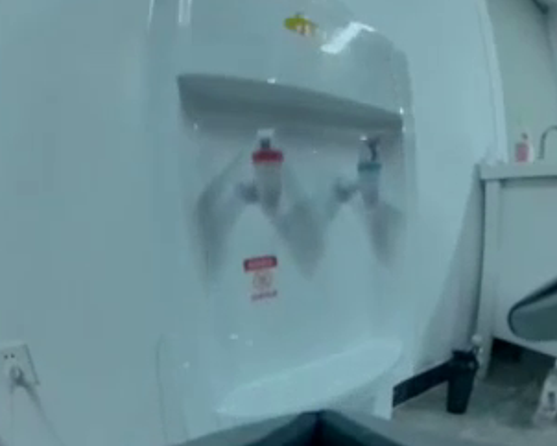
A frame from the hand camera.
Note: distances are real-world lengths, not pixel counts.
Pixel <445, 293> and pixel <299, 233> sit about 80.4 centimeters from each other.
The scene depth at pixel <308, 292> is 29.4 centimeters.
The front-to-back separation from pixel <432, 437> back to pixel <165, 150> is 16.2 centimeters.
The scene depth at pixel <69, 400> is 46.2 centimeters.
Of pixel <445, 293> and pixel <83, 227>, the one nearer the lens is pixel <83, 227>.
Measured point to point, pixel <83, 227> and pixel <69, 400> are 38.2 centimeters apart.
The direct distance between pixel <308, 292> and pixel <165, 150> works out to 19.8 centimeters.
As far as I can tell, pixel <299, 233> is 28.9 centimeters from the camera.
